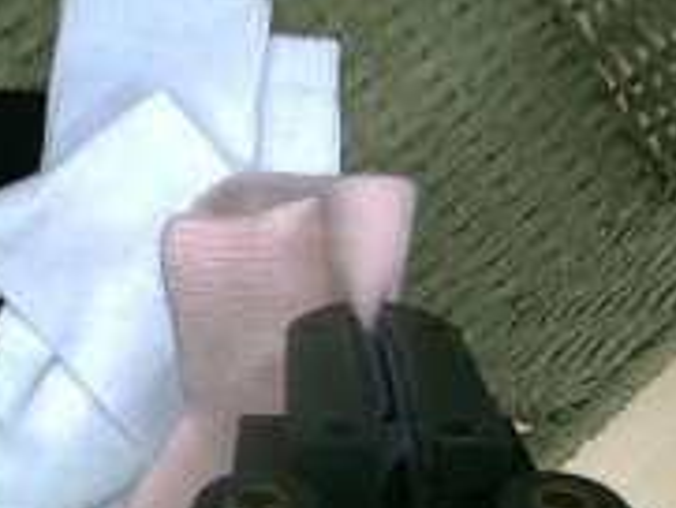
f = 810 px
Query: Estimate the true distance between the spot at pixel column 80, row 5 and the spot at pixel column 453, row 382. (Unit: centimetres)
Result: Roughly 22.7 centimetres in a straight line.
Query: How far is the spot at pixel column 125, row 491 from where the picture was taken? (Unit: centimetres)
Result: Close to 25.0 centimetres.
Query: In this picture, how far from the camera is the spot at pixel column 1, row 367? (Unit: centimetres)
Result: Roughly 23.9 centimetres.
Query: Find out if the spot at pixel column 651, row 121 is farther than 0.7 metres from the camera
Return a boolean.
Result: false
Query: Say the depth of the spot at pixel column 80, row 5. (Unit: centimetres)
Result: 27.1 centimetres from the camera.
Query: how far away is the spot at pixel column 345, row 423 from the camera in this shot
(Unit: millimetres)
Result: Depth: 81 millimetres.
